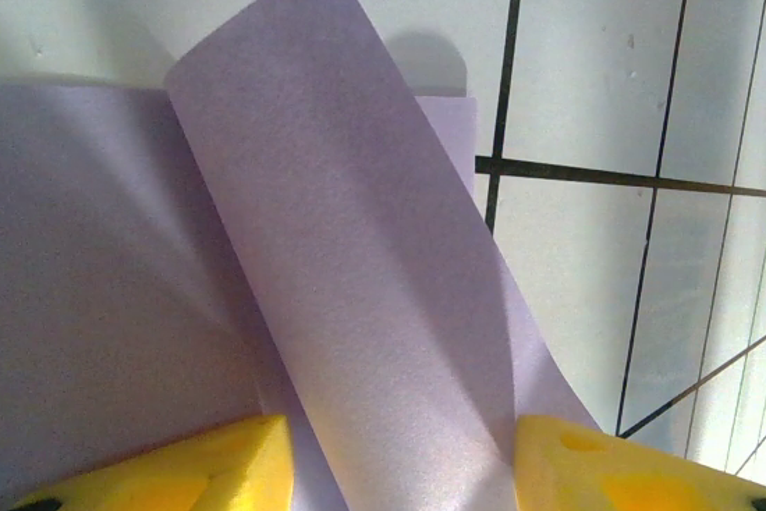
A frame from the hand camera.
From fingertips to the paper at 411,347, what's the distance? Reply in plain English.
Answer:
Right now, the paper at 411,347 is 2.2 cm from the gripper tips.
